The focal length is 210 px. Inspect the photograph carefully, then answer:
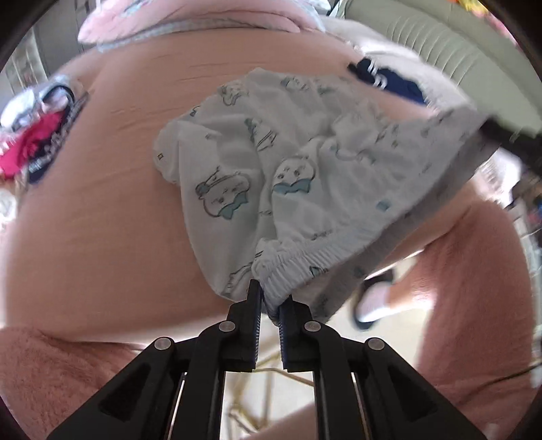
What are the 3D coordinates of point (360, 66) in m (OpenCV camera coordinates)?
(0.222, -0.392, 0.351)

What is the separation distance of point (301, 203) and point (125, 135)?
0.226 metres

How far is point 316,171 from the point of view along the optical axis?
15.3 cm

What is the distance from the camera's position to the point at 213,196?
0.138 meters

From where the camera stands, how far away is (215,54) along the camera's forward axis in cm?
31.3

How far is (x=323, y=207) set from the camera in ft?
0.454

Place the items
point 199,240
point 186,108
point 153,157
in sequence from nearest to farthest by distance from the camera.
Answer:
point 199,240
point 153,157
point 186,108

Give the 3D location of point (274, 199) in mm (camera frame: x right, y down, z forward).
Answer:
(5, -22, 145)

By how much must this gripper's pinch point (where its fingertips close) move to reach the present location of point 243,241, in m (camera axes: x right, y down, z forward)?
(-0.016, -0.028, 0.004)

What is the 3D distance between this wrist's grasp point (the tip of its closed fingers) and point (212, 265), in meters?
0.037

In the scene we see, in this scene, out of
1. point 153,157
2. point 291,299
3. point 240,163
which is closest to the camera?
point 291,299

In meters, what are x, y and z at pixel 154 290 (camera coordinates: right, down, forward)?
(-0.085, 0.045, 0.137)

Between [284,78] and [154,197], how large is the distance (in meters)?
0.196

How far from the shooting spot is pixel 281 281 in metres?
0.106

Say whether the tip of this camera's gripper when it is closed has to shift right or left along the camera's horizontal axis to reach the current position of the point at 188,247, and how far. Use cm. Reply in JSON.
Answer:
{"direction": "left", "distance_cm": 6.1}

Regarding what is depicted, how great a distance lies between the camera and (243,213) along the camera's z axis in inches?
5.52

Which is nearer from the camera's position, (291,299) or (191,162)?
(291,299)

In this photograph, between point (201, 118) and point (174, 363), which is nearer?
point (174, 363)

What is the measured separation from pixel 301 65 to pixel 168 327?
1.511ft

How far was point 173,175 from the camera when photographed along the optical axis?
0.148 meters

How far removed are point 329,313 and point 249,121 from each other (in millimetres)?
169

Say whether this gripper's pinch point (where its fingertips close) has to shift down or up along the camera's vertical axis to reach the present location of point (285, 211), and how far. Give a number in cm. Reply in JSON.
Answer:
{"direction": "up", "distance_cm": 4.8}

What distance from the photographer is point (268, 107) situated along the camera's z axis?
0.184 m

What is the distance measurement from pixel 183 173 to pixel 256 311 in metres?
0.107

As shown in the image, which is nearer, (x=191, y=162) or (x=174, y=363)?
(x=174, y=363)

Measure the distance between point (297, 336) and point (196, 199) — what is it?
0.345ft

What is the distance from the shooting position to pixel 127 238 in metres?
0.149
